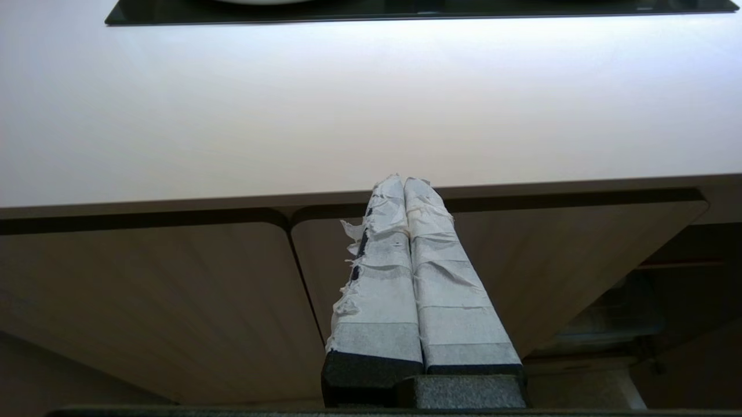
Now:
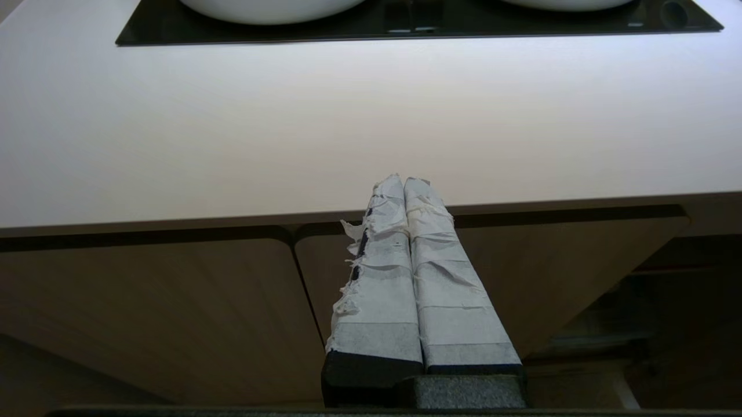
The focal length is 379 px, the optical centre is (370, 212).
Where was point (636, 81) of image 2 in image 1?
[648, 63]
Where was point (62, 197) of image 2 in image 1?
[46, 177]
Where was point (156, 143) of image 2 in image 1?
[147, 124]
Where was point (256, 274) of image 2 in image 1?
[251, 261]
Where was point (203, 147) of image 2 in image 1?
[195, 128]
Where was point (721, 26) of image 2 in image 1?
[736, 7]
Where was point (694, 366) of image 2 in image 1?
[702, 363]
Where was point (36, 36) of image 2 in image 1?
[24, 16]
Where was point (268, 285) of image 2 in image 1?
[264, 274]
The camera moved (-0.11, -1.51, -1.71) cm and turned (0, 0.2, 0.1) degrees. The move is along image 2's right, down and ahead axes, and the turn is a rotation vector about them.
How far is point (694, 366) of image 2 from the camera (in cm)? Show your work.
In image 1: (702, 363)
Lens distortion: small
Corrected for the turn = (702, 363) rotated by (0, -0.2, -0.1) degrees = (700, 362)
Parallax in x = 700 - 694 = 6 px, too small to triangulate
Depth by eye ≈ 83.4 cm
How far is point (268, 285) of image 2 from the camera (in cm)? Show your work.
In image 1: (264, 274)
Lens distortion: small
Corrected for the turn = (264, 274) rotated by (0, -0.2, -0.1) degrees = (263, 274)
Parallax in y = 274 - 285 = -11 px
Pixels from centre = 274 - 212 = 62 px
Depth = (focal length · move down - pixels from centre · move ahead) / parallax = (379 · (-1.51) - 62 · (-1.71)) / (-11) = (-572.29 - (-106.02)) / (-11) = -466.27 / (-11) = 42.4 cm
